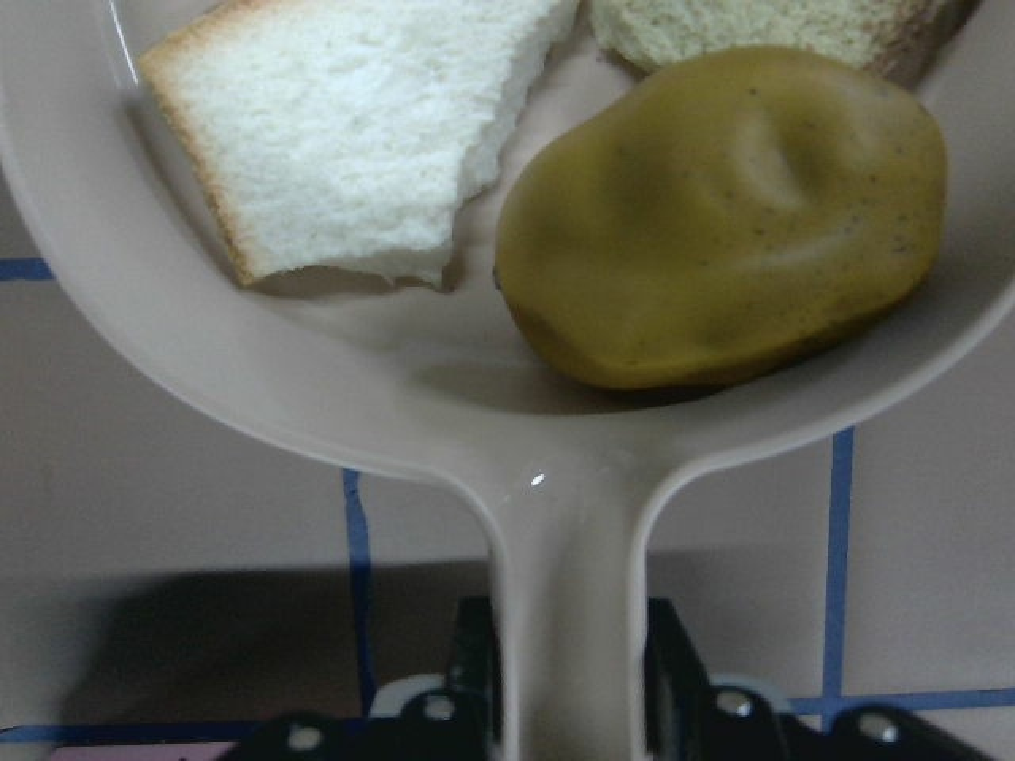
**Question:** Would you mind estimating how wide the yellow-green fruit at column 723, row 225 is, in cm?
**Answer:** 6.6 cm.

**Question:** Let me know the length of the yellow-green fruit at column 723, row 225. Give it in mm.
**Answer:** 96 mm.

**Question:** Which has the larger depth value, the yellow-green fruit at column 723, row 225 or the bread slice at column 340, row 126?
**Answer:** The bread slice.

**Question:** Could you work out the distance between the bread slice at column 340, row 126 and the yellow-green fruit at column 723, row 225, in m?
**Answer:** 0.102 m.

